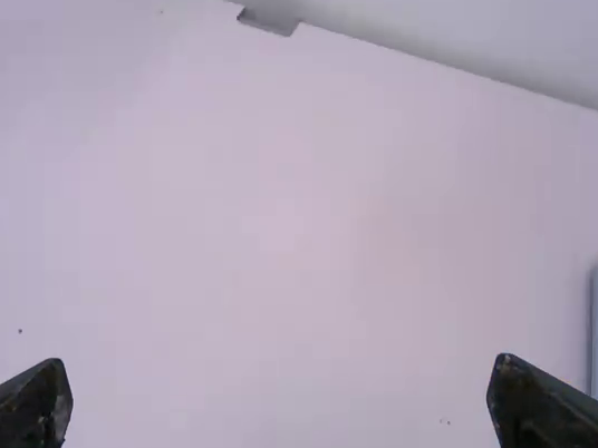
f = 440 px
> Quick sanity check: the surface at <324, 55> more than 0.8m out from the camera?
no
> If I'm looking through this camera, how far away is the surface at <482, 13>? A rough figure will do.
44cm
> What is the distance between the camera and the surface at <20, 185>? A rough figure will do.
34cm
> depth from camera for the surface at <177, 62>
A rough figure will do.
43cm
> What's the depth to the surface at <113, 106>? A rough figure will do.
39cm
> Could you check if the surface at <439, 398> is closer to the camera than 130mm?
no
